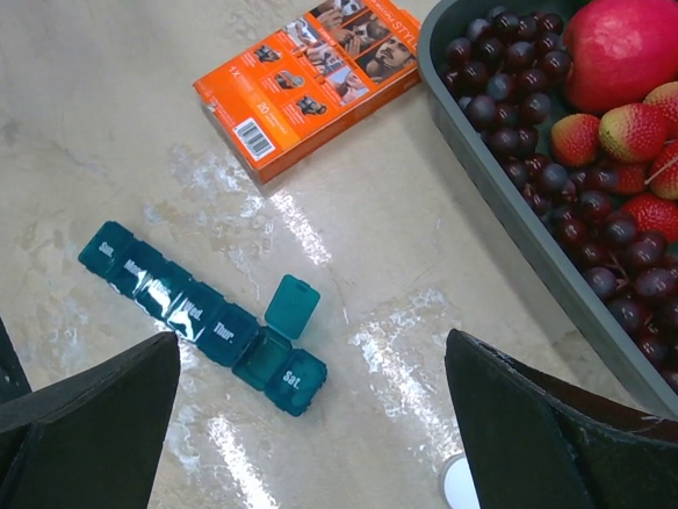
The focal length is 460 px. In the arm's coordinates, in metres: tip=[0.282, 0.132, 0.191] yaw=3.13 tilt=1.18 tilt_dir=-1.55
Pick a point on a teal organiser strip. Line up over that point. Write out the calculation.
Teal organiser strip: at (225, 331)
Spot straight below the gripper: (331, 387)
Gap right in the image ~ -0.071 m
Gap up in the image ~ 0.034 m
Image right, in the arm's axes = (cos(yaw), sin(yaw)) = (cos(3.13), sin(3.13)) = (-1.000, 0.012)
Image up, in the arm's axes = (-sin(yaw), cos(yaw)) = (-0.012, -1.000)
Move = gap right * image right + gap up * image up = -0.071 * (-1.000, 0.012) + 0.034 * (-0.012, -1.000) = (0.071, -0.035) m
Target = tip + move = (0.282, 0.132) + (0.071, -0.035) = (0.353, 0.097) m
Distance to move = sqrt(0.071**2 + (-0.035)**2) = 0.079 m
Lined up before the move (within 0.02 m)? 0.079 >= 0.02, so no
